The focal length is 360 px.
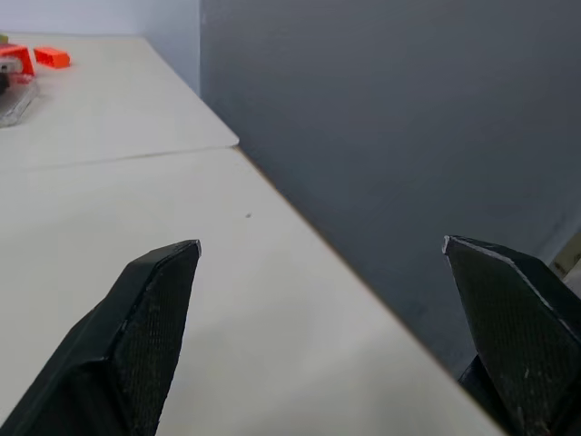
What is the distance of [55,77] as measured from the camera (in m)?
0.39

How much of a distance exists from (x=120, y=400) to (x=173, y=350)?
0.02m

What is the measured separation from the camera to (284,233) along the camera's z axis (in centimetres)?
21.6

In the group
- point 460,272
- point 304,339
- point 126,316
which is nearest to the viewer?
point 126,316

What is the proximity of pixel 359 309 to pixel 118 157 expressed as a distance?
0.21m

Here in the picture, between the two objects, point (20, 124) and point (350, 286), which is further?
point (20, 124)

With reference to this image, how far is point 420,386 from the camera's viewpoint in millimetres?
141

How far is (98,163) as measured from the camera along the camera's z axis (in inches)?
10.30

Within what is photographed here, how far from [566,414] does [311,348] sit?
9.6cm

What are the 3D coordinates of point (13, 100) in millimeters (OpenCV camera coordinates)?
(-240, -105, 309)

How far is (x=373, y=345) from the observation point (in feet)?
0.51

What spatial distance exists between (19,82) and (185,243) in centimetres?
36.1

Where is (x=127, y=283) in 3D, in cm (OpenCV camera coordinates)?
(-3.2, 1.3, 7.1)

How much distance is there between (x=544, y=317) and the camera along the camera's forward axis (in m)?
0.07

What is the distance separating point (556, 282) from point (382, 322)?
0.10 m

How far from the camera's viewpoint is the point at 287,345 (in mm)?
145

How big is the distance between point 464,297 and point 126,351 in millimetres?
81

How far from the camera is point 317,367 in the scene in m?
0.14

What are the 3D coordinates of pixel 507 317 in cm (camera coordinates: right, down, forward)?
(4.7, 2.1, 7.5)

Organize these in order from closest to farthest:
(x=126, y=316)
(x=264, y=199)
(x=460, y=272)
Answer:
(x=126, y=316)
(x=460, y=272)
(x=264, y=199)

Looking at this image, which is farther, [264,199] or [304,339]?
[264,199]

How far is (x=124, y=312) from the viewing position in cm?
6.4
